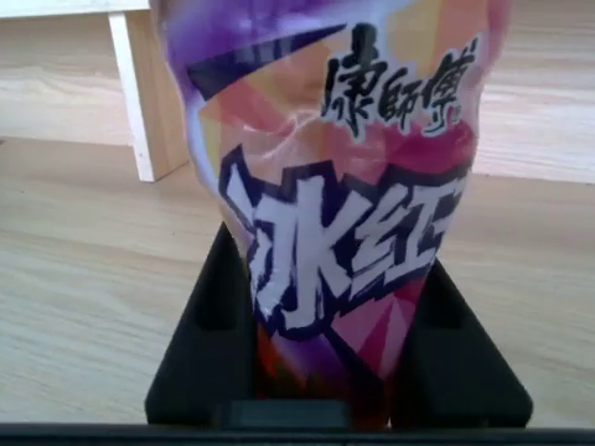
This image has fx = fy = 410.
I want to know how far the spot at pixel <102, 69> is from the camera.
The depth is 45.8 cm.

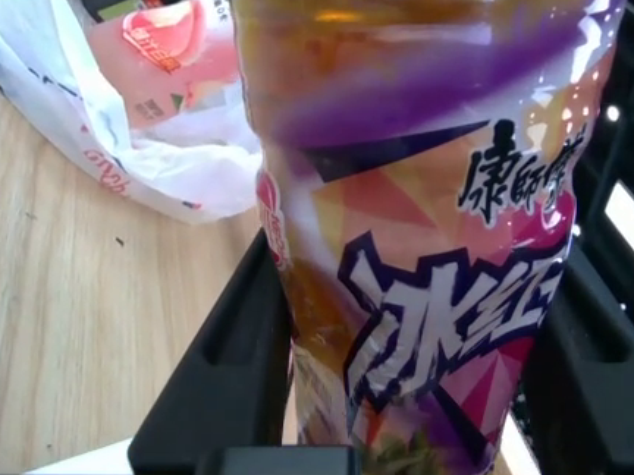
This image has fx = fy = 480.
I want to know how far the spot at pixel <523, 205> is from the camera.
The depth is 7.0 cm.

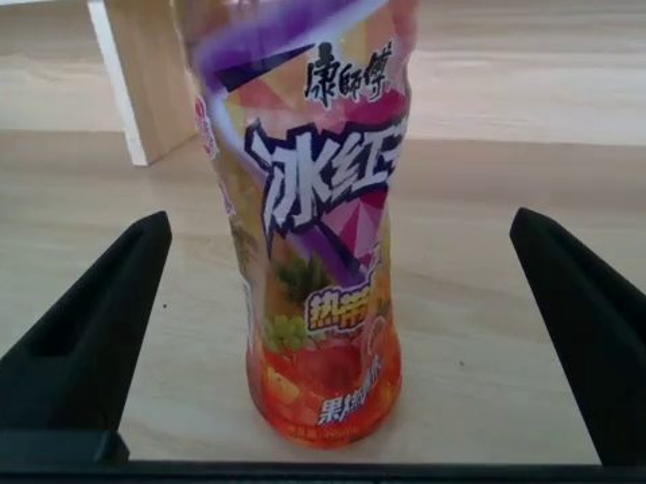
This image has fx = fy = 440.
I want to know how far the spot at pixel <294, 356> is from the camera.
The depth is 14.5 cm.

